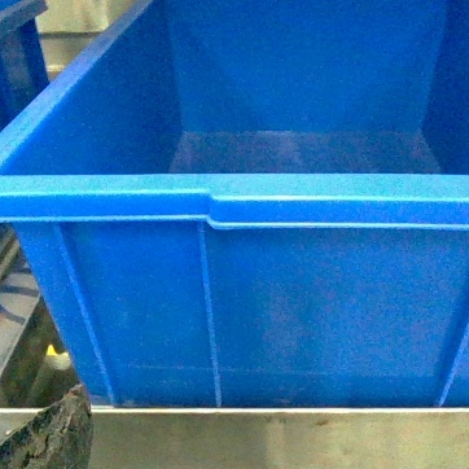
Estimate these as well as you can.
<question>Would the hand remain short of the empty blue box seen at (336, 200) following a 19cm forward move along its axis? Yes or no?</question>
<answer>no</answer>
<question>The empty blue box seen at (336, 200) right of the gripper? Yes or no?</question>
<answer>yes</answer>
